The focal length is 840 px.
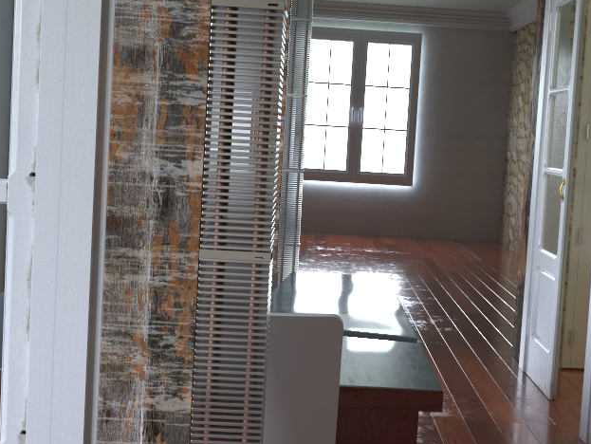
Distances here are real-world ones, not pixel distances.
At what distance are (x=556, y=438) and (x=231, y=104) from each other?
2886mm

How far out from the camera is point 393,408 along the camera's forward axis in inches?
84.3

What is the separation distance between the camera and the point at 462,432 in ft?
12.3

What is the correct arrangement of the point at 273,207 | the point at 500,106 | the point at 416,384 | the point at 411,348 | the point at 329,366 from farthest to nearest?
the point at 500,106, the point at 411,348, the point at 416,384, the point at 329,366, the point at 273,207

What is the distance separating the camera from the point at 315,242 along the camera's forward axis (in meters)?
10.1

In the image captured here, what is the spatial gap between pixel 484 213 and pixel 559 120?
6773 millimetres

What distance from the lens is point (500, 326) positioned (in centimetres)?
594

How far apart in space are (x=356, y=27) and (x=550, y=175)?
22.2 ft

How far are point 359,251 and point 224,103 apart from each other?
8.16 metres

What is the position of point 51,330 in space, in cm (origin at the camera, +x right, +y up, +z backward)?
(-40, -18, -140)

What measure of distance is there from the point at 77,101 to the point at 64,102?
0.07ft

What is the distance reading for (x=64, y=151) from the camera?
137 cm

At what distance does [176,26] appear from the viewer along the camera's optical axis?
1336 mm

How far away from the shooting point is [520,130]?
1021 cm

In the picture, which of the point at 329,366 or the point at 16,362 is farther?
the point at 329,366

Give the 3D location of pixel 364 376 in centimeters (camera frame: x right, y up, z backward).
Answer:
(18, -41, -223)

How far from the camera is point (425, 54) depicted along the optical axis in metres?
10.8

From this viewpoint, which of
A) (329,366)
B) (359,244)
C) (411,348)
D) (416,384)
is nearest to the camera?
(329,366)

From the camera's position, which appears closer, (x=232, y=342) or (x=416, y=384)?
(x=232, y=342)

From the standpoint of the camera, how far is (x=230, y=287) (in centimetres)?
135

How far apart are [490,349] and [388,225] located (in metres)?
5.87

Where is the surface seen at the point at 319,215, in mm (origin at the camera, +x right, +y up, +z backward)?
(316, 83, -11097)

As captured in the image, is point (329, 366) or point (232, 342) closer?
point (232, 342)
